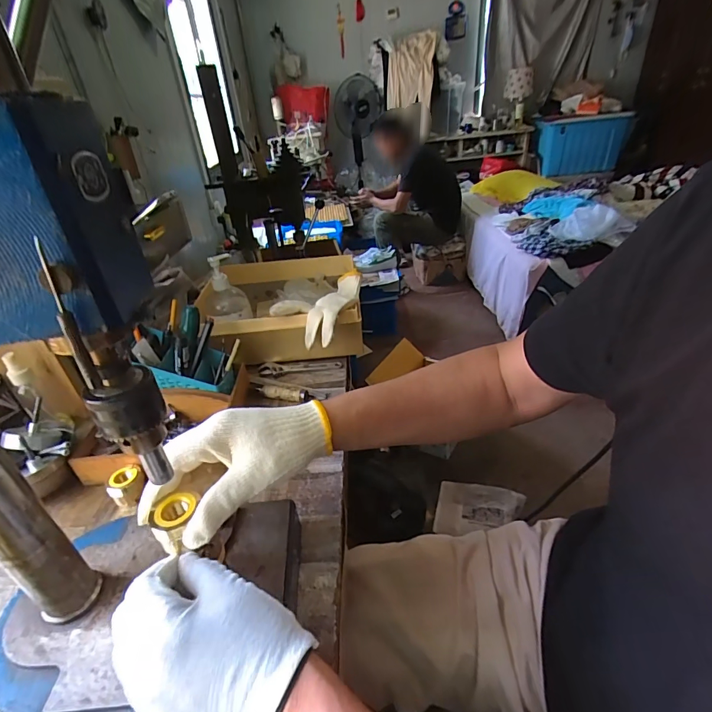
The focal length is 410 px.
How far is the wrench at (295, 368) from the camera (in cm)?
72.0
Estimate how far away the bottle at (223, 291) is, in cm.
75.2
